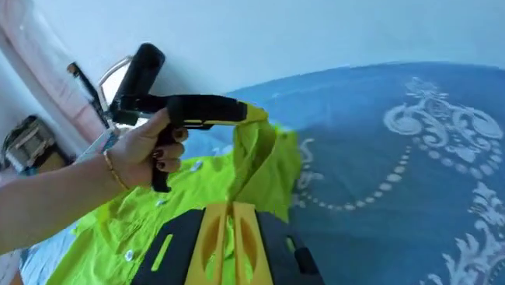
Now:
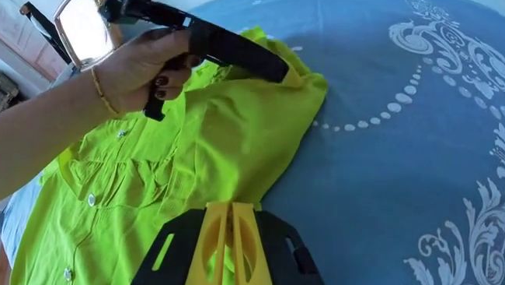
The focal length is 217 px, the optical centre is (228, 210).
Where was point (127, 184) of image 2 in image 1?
hidden
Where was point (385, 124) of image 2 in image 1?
[377, 201]
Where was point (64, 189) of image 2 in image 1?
[100, 242]
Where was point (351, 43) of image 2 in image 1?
[353, 133]
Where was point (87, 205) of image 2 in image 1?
[123, 259]
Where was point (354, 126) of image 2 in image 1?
[353, 206]
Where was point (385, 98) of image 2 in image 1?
[378, 180]
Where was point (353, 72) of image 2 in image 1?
[354, 159]
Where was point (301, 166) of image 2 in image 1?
[310, 239]
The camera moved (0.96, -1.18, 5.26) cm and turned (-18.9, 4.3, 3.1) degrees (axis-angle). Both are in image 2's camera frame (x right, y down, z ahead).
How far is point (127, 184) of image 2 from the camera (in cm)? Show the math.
In image 1: hidden, so can't triangulate
Depth by eye ~ 26.6 cm
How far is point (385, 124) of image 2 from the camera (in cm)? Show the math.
In image 1: (377, 201)
Lens distortion: too large to triangulate
Depth by eye ~ 15.8 cm
